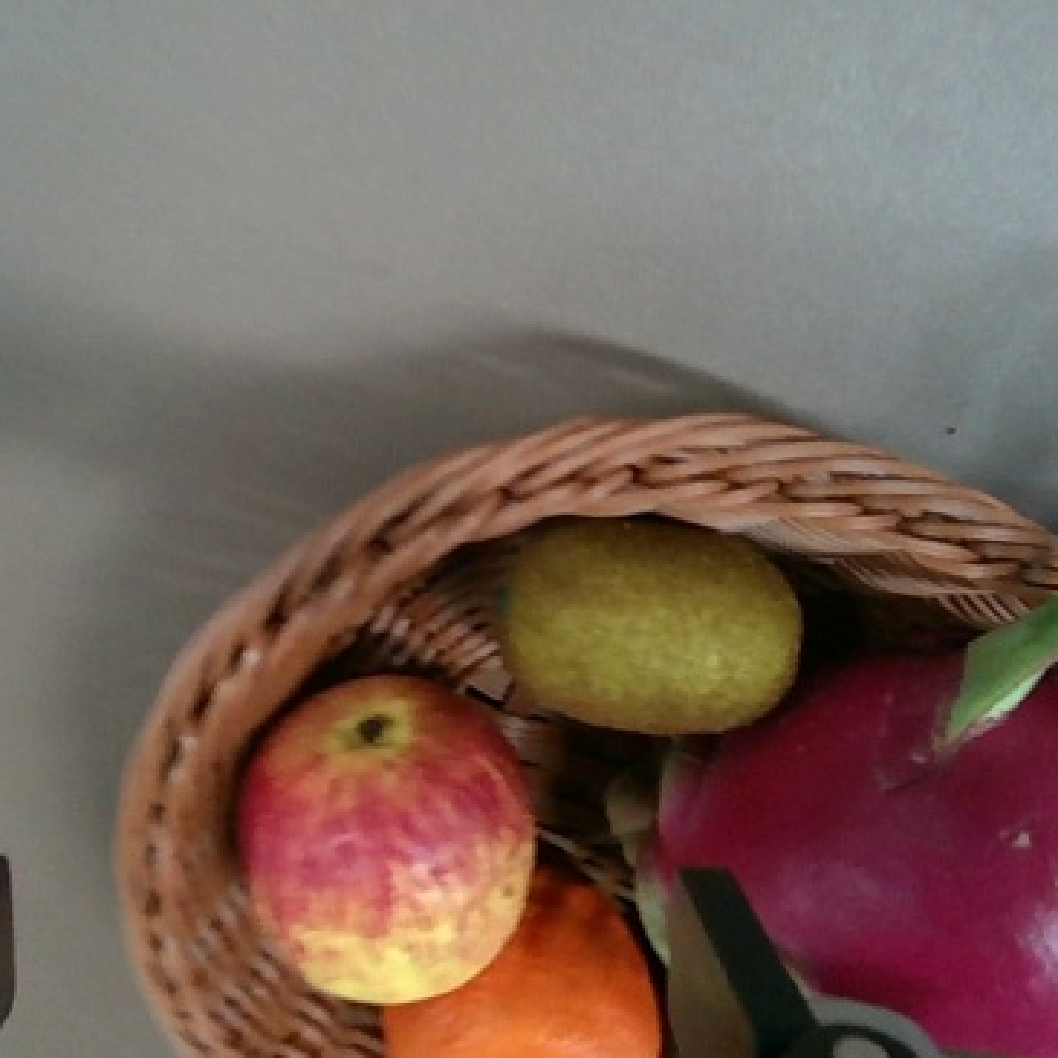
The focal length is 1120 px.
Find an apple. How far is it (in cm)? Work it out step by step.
Location: (383, 799)
Edges: (355, 679), (419, 999)
Size in pixels = √((419 - 355)² + (999 - 679)²) = 326 px
Real size ≈ 7.3 cm
Depth = focal length · real size / size in pixels = 1120 · 7.3 / 326 = 25.1 cm
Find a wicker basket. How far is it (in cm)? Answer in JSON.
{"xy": [877, 536], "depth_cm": 22.6}
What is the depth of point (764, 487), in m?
0.222
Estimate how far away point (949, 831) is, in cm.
21.1
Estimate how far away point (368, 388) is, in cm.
27.7
